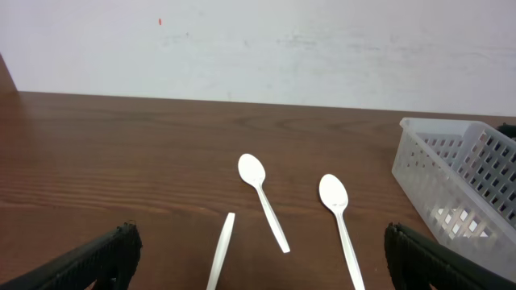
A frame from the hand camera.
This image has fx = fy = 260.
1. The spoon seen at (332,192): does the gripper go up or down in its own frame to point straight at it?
Down.
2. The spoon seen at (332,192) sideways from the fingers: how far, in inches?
3.9 in right.
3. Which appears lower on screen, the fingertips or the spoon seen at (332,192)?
The fingertips.
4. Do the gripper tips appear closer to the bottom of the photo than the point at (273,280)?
Nope.
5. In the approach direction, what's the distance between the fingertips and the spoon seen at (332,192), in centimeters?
22.0 cm.
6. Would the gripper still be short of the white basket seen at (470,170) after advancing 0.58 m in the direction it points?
Nope.
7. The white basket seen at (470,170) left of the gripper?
Nope.
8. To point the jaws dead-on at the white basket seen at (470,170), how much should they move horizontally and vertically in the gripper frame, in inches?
12.3 in right and 5.1 in down.
